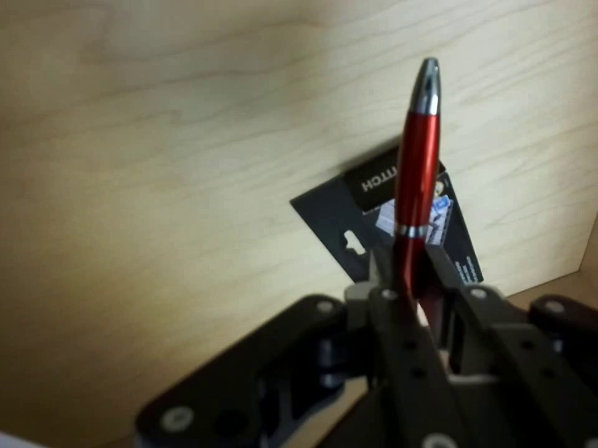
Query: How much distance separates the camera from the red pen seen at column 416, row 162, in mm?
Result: 143 millimeters
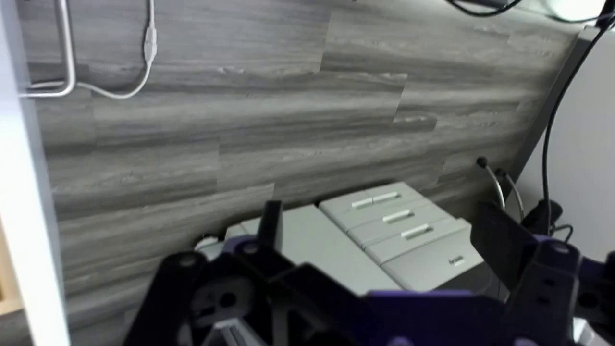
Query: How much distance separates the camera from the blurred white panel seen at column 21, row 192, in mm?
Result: 201 millimeters
